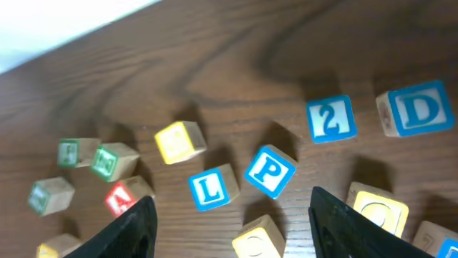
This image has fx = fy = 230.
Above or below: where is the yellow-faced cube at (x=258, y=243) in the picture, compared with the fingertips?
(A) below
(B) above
A
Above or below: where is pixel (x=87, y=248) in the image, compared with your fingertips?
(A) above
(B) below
B
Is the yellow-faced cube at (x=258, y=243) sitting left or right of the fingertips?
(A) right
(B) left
A
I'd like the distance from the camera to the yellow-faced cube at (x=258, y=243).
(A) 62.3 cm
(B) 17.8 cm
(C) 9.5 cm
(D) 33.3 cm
B
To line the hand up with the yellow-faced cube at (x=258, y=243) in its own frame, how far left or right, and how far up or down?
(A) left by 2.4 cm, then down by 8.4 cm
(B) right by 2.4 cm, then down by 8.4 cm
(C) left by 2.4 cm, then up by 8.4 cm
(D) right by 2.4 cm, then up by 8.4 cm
B
